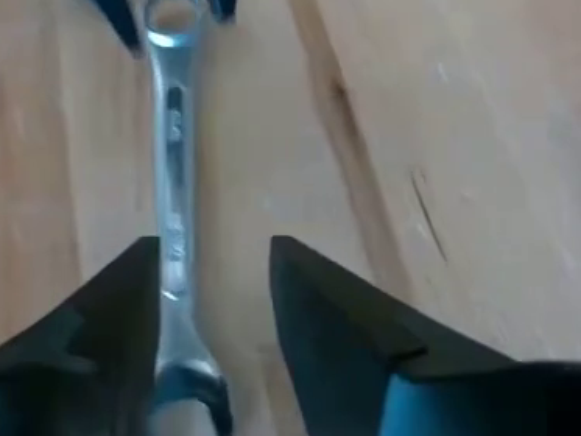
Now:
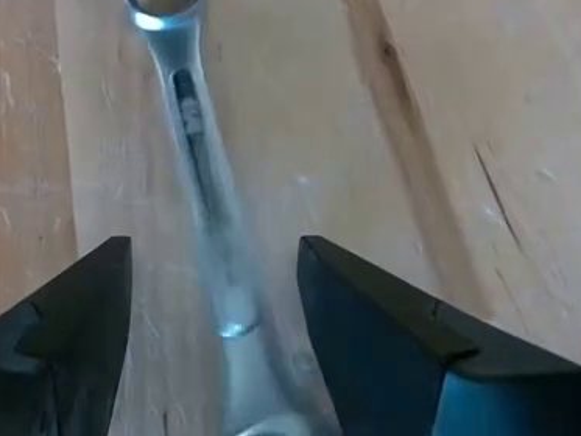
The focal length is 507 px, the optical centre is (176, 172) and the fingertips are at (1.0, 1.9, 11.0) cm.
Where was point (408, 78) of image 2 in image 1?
[356, 115]
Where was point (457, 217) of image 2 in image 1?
[394, 231]
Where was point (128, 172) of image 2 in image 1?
[120, 192]
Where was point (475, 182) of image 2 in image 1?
[409, 203]
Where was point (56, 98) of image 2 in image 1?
[61, 131]
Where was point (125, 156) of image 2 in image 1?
[117, 179]
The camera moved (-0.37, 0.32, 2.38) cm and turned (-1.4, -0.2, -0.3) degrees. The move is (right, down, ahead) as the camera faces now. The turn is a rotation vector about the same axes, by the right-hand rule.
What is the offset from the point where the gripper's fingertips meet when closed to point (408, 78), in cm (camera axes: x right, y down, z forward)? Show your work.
Same point in image 1: (356, 115)
Lens distortion: small
Without the rotation = (356, 115) rotated by (1.4, 0.2, 0.3) degrees = (359, 103)
Parallax in x = 359 - 408 = -49 px
Pixels from centre = 359 - 176 = 183 px
Depth = (focal length * move right - pixels from centre * move ahead) / parallax = (507 * (-0.37) - 183 * 2.38) / (-49) = (-187.59 - 435.54) / (-49) = -623.13 / (-49) = 12.7 cm
Right of the camera = (x - centre x) * depth / focal length = (408 - 176) * 12.7 / 507 = 5.8 cm
Down from the camera = (y - centre y) * depth / focal length = (78 - 172) * 12.7 / 507 = -2.4 cm
From the fingertips = (right, down, depth) - fingertips = (5.8, -2.4, 12.7) - (1.0, 1.9, 11.0) = (4.8, -4.3, 1.7) cm
Between the fingers? no
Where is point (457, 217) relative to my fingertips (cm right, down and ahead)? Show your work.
Same point in image 1: (394, 231)
Lens distortion: small
Without the rotation = (394, 231) rotated by (1.4, 0.2, 0.3) degrees = (395, 220)
Parallax in x = 395 - 457 = -62 px
Pixels from centre = 395 - 176 = 219 px
Depth = (focal length * move right - pixels from centre * move ahead) / parallax = (507 * (-0.37) - 219 * 2.38) / (-62) = (-187.59 - 521.22) / (-62) = -708.81 / (-62) = 11.4 cm
Right of the camera = (x - centre x) * depth / focal length = (457 - 176) * 11.4 / 507 = 6.3 cm
Down from the camera = (y - centre y) * depth / focal length = (217 - 172) * 11.4 / 507 = 1.0 cm
From the fingertips = (right, down, depth) - fingertips = (6.3, 1.0, 11.4) - (1.0, 1.9, 11.0) = (5.3, -0.9, 0.4) cm
Between the fingers? no
